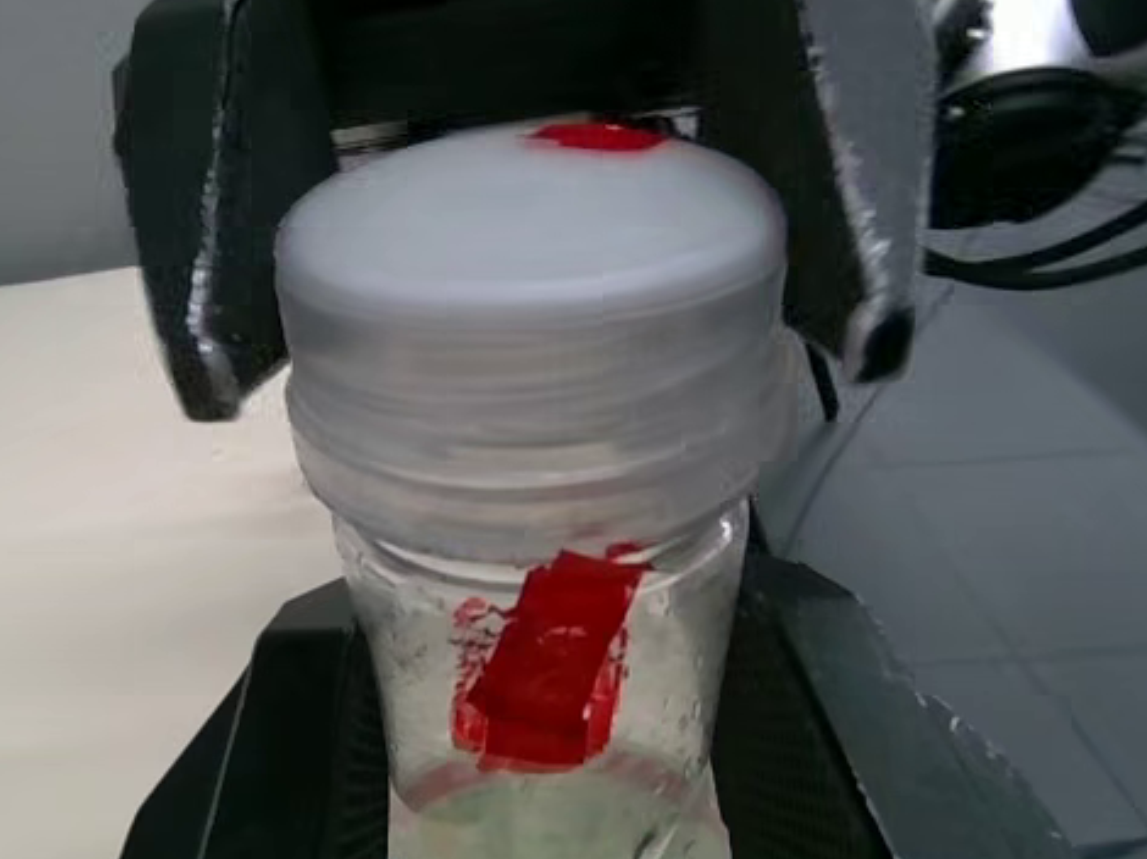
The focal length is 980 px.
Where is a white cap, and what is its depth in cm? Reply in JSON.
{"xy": [540, 352], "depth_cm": 5.5}
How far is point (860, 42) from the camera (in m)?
0.064
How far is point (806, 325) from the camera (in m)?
0.065
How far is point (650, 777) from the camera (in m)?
0.079
